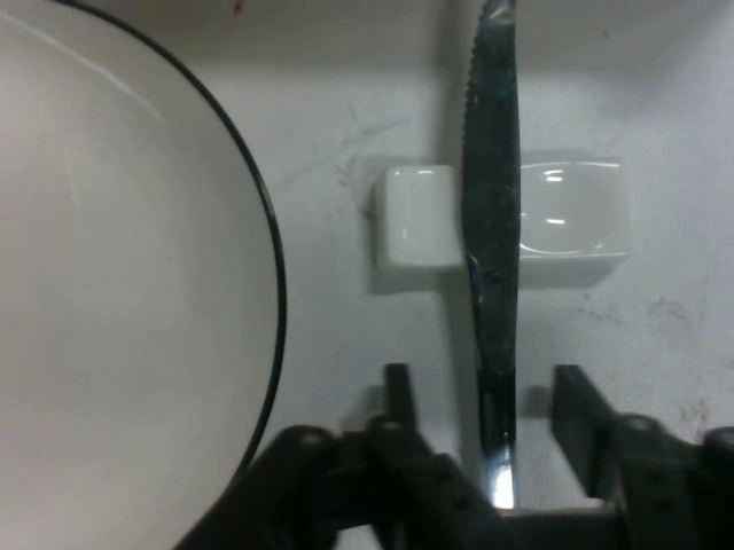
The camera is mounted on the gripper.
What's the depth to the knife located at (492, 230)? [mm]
That's 196 mm.

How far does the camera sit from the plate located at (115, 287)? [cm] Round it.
That's 20 cm.

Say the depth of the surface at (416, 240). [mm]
The camera is 198 mm from the surface at (416, 240).

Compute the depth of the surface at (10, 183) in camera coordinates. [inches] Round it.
8 in, roughly.

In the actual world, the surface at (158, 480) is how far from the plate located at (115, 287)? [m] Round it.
The distance is about 0.06 m.

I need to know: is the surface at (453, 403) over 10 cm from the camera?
yes

